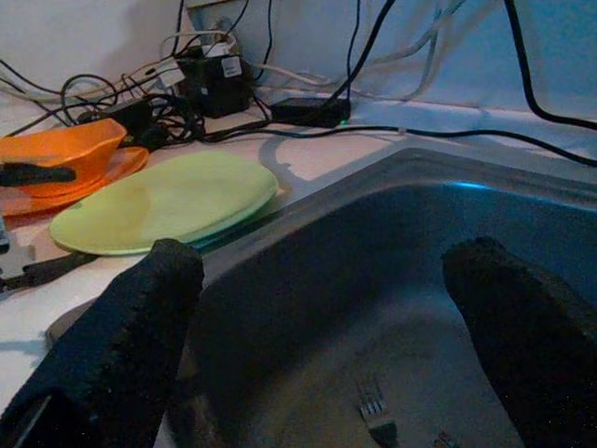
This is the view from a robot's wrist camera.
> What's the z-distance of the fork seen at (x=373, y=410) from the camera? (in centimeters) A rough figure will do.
37 centimeters
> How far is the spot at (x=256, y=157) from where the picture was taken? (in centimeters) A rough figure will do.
53 centimeters
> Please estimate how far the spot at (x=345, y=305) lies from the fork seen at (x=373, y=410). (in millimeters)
109 millimeters
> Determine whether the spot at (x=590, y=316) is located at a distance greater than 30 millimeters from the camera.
yes
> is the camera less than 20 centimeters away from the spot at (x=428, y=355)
no
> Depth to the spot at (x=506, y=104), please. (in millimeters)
429 millimeters
